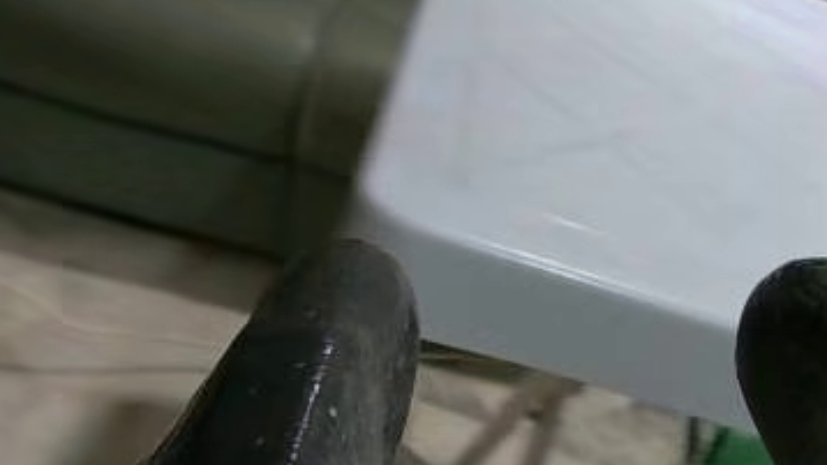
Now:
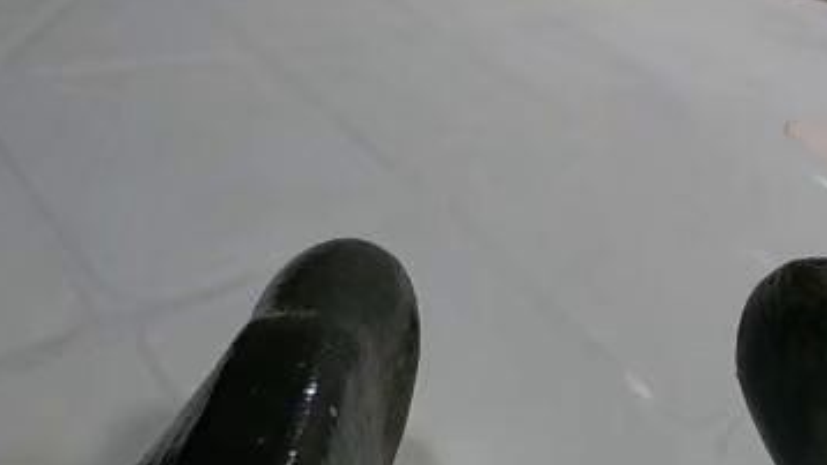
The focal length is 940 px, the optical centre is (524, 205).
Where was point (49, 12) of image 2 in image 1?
[455, 9]
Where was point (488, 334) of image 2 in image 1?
[756, 185]
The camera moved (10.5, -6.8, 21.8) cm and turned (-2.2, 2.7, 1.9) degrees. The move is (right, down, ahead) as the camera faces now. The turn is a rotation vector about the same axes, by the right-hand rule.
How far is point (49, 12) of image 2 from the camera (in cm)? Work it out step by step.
Same point in image 1: (455, 9)
Lens distortion: small
Without the rotation = (455, 9) rotated by (2.2, -2.7, -1.9) degrees = (402, -27)
Disparity in x = 402 - 49 = 353 px
Pixels from centre = 402 - 524 = -122 px
Depth = (focal length * move right - pixels from centre * move ahead) / disparity = (940 * 10.5 - (-122) * 21.8) / 353 = (9870 - (-2659.6)) / 353 = 12529.6 / 353 = 35.5 cm
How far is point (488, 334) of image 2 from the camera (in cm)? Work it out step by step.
Same point in image 1: (756, 185)
Lens distortion: small
Without the rotation = (756, 185) rotated by (2.2, -2.7, -1.9) degrees = (708, 142)
Disparity in x = 708 - 488 = 220 px
Pixels from centre = 708 - 524 = 184 px
Depth = (focal length * move right - pixels from centre * move ahead) / disparity = (940 * 10.5 - 184 * 21.8) / 220 = (9870 - 4011.2) / 220 = 5858.8 / 220 = 26.6 cm
